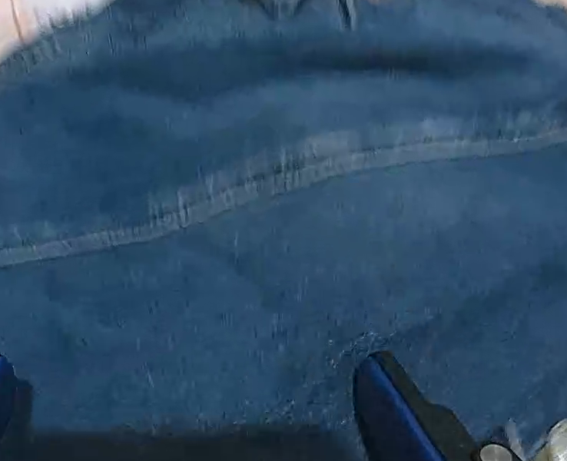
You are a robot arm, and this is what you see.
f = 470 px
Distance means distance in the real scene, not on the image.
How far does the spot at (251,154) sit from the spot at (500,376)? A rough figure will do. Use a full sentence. The real-world distance between the spot at (500,376) and the spot at (251,154) is approximately 0.11 metres.
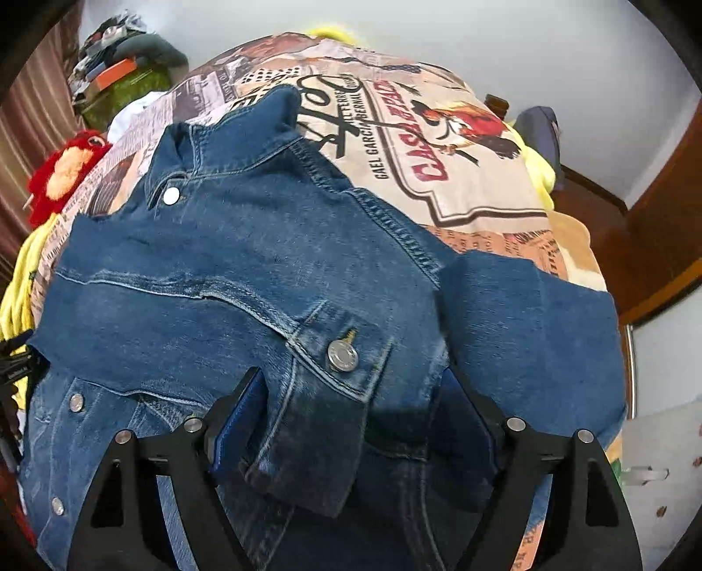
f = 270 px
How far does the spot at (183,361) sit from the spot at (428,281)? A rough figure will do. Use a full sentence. The real-world distance between the spot at (428,281) and the spot at (183,361) is approximately 0.17 metres.
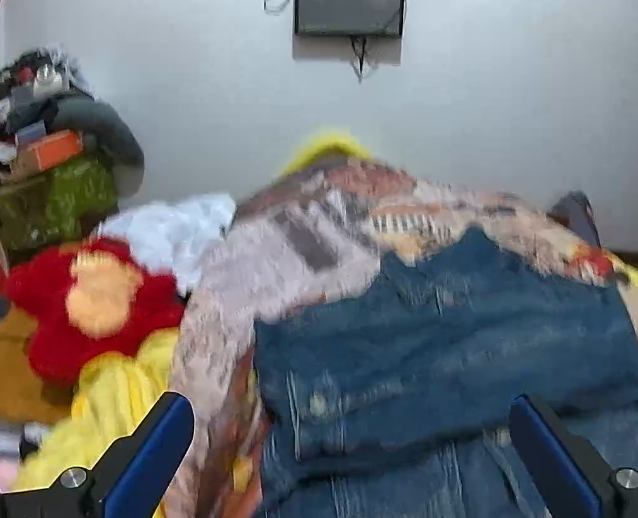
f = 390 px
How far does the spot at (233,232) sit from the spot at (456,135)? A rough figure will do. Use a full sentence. The real-world distance between the spot at (456,135) and the spot at (233,232) is approximately 1.18 metres.
